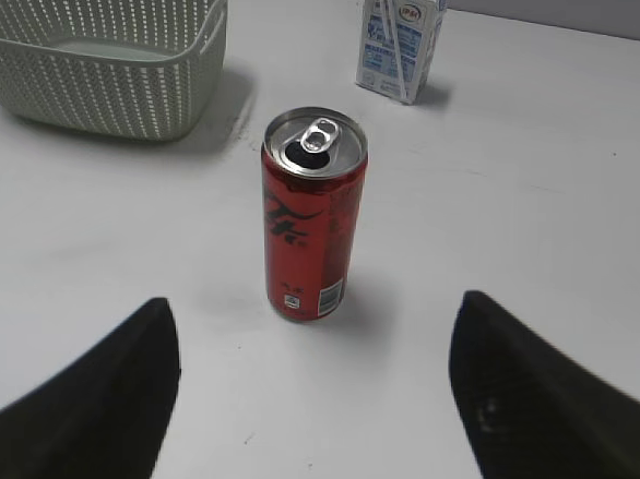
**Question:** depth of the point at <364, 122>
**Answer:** 49.7 cm

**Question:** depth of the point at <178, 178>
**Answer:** 44.3 cm

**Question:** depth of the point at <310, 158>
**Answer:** 25.7 cm

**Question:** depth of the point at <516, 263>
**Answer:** 40.0 cm

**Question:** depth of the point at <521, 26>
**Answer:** 61.3 cm

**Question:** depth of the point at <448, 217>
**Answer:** 42.7 cm

